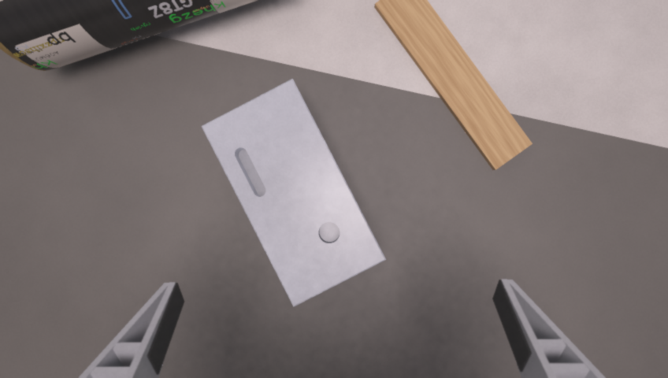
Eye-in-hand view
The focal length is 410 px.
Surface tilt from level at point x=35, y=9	38 degrees
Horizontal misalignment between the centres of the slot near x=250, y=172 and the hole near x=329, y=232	4 cm
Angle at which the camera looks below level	89 degrees
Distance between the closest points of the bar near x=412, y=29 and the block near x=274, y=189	6 cm
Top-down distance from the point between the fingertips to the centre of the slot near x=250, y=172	5 cm
